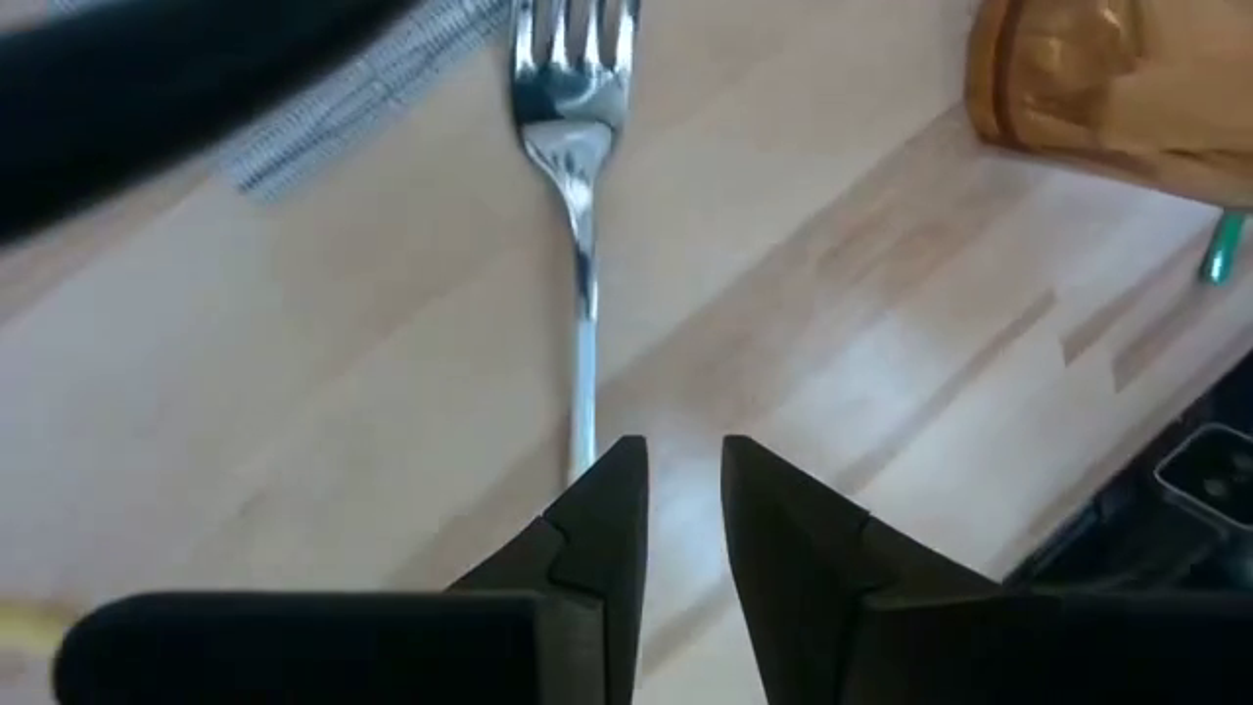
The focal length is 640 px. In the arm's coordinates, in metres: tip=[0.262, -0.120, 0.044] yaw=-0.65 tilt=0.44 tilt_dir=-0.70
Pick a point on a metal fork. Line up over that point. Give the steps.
Metal fork: pixel (572, 85)
Going straight down, the gripper lands at: (569, 355)
Offset right in the image ≈ 0.002 m
Offset up in the image ≈ 0.063 m
Image right, in the arm's axes = (cos(yaw), sin(yaw)) = (cos(-0.65), sin(-0.65)) = (0.796, -0.605)
Image up, in the arm's axes = (-sin(yaw), cos(yaw)) = (0.605, 0.796)
Move = offset right · image right + offset up · image up = 0.002 · (0.796, -0.605) + 0.063 · (0.605, 0.796) = (0.040, 0.049) m
Goal = tip + move = (0.262, -0.120) + (0.040, 0.049) = (0.302, -0.071) m
Length of the move = √(0.040² + 0.049²) = 0.063 m
Lined up to begin with (within 0.02 m)? 0.063 ≥ 0.02, so no
